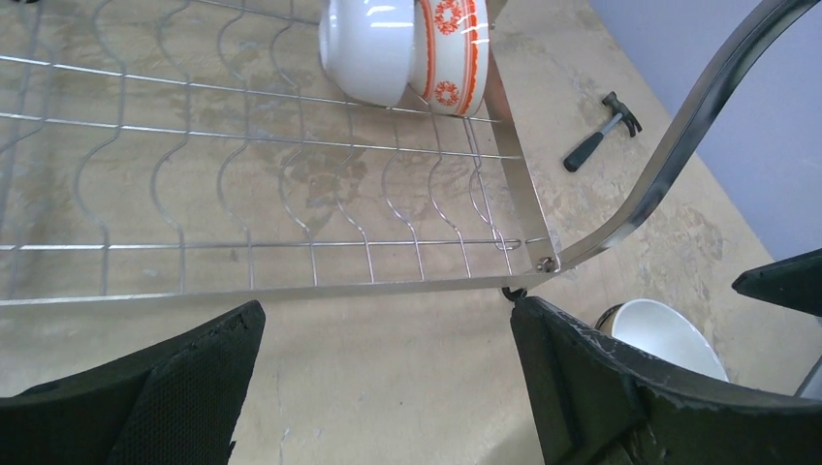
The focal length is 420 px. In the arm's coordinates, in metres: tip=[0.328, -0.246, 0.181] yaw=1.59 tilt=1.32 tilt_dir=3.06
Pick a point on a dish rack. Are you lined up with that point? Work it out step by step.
Dish rack: pixel (206, 179)
Going straight down, the gripper lands at: (318, 375)
Gap right in the image ≈ -0.099 m
Gap up in the image ≈ 0.137 m
Image right, in the arm's axes = (cos(yaw), sin(yaw)) = (cos(1.59), sin(1.59)) = (-0.019, 1.000)
Image up, in the arm's axes = (-sin(yaw), cos(yaw)) = (-1.000, -0.019)
Move = gap right × image right + gap up × image up = -0.099 × (-0.019, 1.000) + 0.137 × (-1.000, -0.019) = (-0.135, -0.102) m
New position = tip + move = (0.328, -0.246) + (-0.135, -0.102) = (0.193, -0.348) m
Distance to move = √((-0.135)² + (-0.102)²) = 0.169 m
Lined up (within 0.02 m)? 0.169 ≥ 0.02, so no
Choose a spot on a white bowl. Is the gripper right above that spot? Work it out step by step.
White bowl: pixel (646, 324)
Going straight down, the gripper lands at: (318, 375)
Gap right in the image ≈ 0.257 m
Gap up in the image ≈ 0.046 m
Image right, in the arm's axes = (cos(yaw), sin(yaw)) = (cos(1.59), sin(1.59)) = (-0.019, 1.000)
Image up, in the arm's axes = (-sin(yaw), cos(yaw)) = (-1.000, -0.019)
Move = gap right × image right + gap up × image up = 0.257 × (-0.019, 1.000) + 0.046 × (-1.000, -0.019) = (-0.051, 0.256) m
New position = tip + move = (0.328, -0.246) + (-0.051, 0.256) = (0.277, 0.010) m
Distance to move = √((-0.051)² + 0.256²) = 0.261 m
Lined up (within 0.02 m)? 0.261 ≥ 0.02, so no
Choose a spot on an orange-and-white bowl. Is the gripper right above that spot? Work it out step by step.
Orange-and-white bowl: pixel (449, 75)
Going straight down, the gripper lands at: (318, 375)
Gap right in the image ≈ 0.060 m
Gap up in the image ≈ 0.208 m
Image right, in the arm's axes = (cos(yaw), sin(yaw)) = (cos(1.59), sin(1.59)) = (-0.019, 1.000)
Image up, in the arm's axes = (-sin(yaw), cos(yaw)) = (-1.000, -0.019)
Move = gap right × image right + gap up × image up = 0.060 × (-0.019, 1.000) + 0.208 × (-1.000, -0.019) = (-0.209, 0.056) m
New position = tip + move = (0.328, -0.246) + (-0.209, 0.056) = (0.119, -0.190) m
Distance to move = √((-0.209)² + 0.056²) = 0.216 m
Lined up (within 0.02 m)? 0.216 ≥ 0.02, so no
